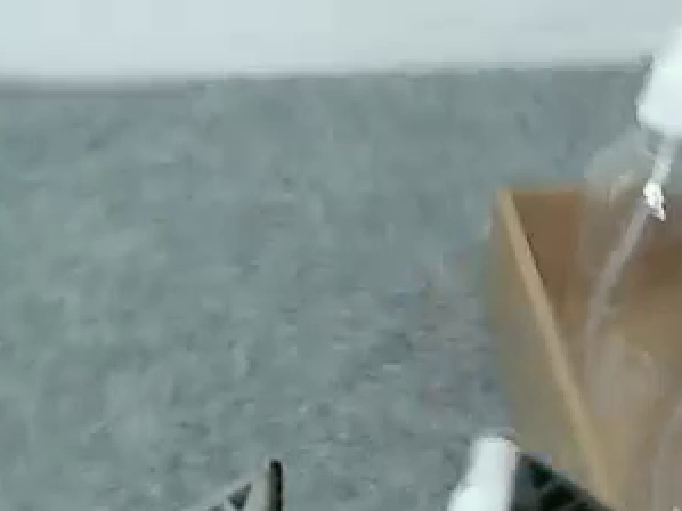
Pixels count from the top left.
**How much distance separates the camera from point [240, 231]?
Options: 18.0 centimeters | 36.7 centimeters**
36.7 centimeters

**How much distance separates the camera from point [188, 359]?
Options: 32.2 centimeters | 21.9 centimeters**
32.2 centimeters

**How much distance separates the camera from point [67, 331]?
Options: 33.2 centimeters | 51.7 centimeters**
33.2 centimeters

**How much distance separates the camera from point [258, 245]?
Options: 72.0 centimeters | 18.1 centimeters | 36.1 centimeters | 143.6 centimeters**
36.1 centimeters

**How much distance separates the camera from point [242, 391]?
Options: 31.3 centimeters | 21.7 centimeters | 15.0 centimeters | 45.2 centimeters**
31.3 centimeters

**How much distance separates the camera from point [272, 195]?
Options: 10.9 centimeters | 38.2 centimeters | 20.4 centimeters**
38.2 centimeters

